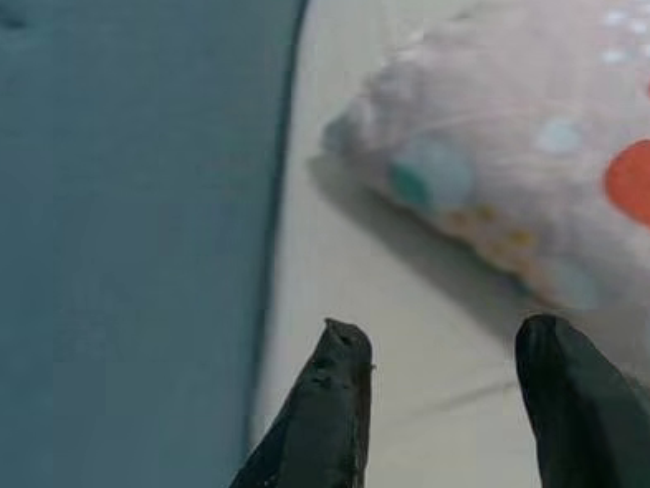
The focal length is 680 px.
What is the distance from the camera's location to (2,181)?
0.781 ft

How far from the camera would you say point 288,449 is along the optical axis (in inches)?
2.91

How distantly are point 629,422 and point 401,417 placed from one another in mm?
359

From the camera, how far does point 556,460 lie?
80mm

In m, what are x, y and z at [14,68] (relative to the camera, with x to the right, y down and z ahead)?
(-0.109, -0.061, 0.252)

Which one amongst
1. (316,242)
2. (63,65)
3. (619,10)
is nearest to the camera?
(63,65)

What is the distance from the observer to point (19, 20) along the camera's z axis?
0.850ft

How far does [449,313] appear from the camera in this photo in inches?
17.95

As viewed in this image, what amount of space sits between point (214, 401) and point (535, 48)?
0.951ft

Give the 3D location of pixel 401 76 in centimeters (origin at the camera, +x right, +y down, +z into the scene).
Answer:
(5.1, -11.0, 45.8)

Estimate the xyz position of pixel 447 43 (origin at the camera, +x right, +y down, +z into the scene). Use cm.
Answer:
(8.1, -13.1, 45.3)

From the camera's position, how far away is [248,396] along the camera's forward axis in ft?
1.518

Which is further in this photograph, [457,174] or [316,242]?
[316,242]

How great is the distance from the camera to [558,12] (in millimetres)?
424

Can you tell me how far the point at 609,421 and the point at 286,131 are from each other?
22.48 inches

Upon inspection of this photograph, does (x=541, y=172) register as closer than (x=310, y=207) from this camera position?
Yes

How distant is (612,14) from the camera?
40.3 centimetres

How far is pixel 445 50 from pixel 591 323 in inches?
7.99

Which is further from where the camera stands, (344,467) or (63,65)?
(63,65)

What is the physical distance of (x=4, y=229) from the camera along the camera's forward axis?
236 mm

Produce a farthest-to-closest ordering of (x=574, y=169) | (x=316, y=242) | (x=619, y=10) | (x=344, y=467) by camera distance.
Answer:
(x=316, y=242) > (x=619, y=10) > (x=574, y=169) > (x=344, y=467)

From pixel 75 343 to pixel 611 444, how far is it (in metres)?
0.232

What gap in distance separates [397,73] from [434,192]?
9.0cm
